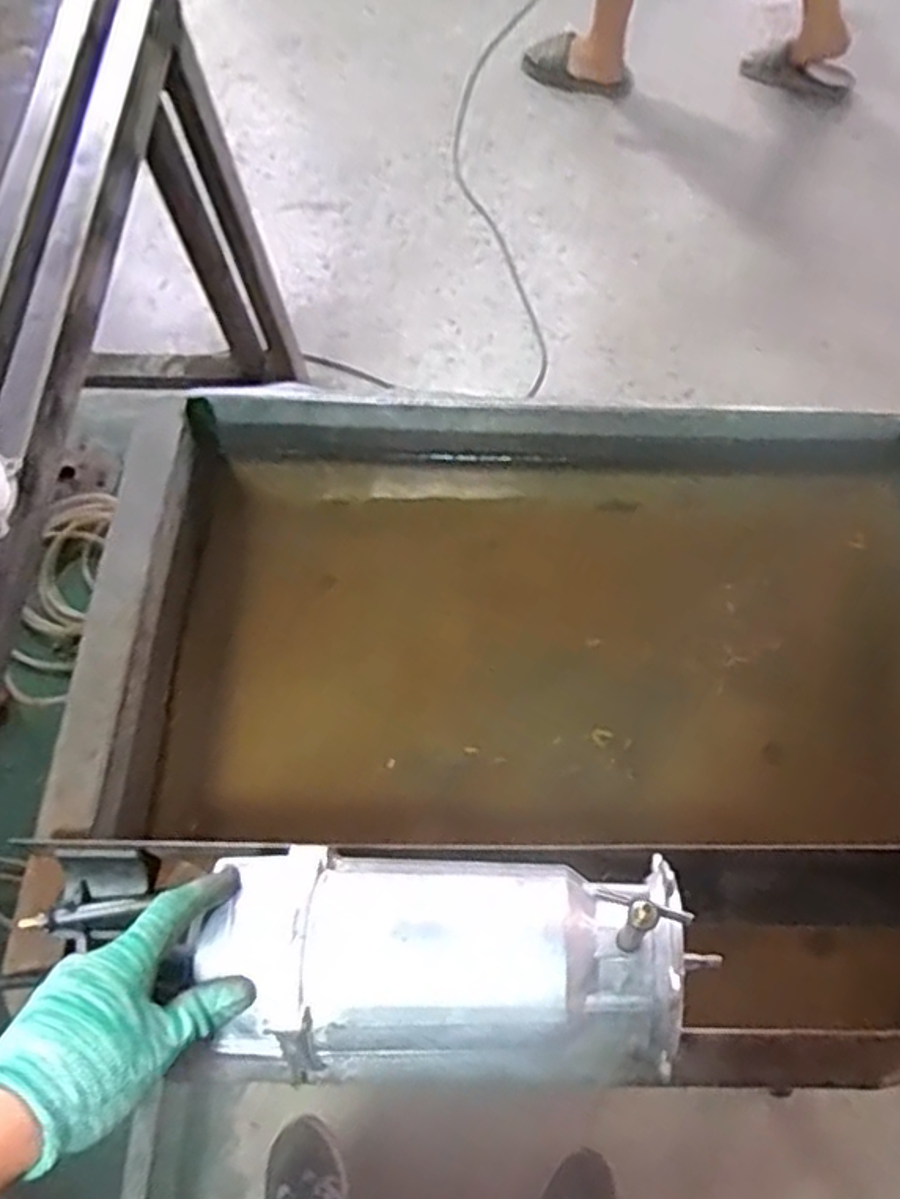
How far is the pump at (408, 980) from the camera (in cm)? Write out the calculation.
Opposite edges: (187, 956), (685, 967)
Actual span ≈ 31.8 cm
Span in the image = √((685 − 187)² + (967 − 956)²) = 498 px
Focal length ≈ 900 px
Depth = focal length × actual span / span in the image = 900 × 31.8 / 498 = 57.5 cm
